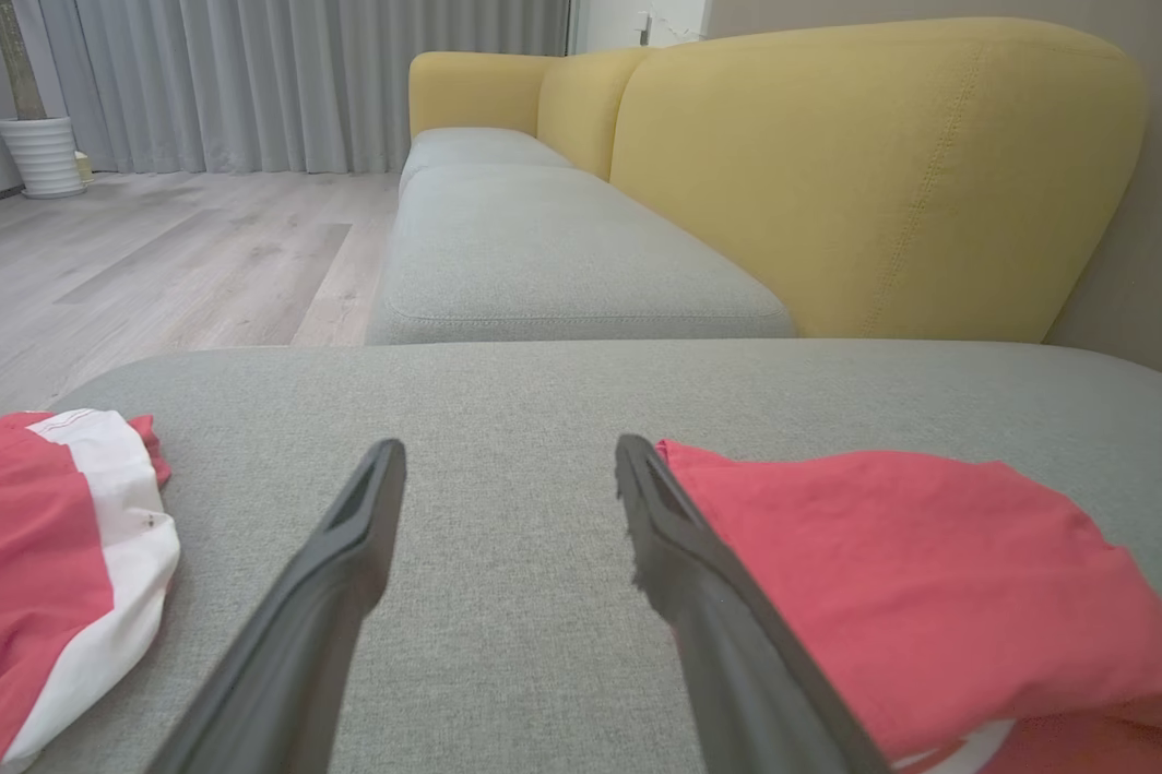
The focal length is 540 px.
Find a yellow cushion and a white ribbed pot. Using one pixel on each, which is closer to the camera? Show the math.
Yellow cushion: at (892, 158), depth ≈ 60.0 cm
White ribbed pot: at (38, 140), depth ≈ 252.3 cm
Compare the depths: 60.0 < 252.3
Closer to the camera: yellow cushion
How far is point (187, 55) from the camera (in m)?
3.071
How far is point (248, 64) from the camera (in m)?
3.123
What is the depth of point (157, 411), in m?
0.372
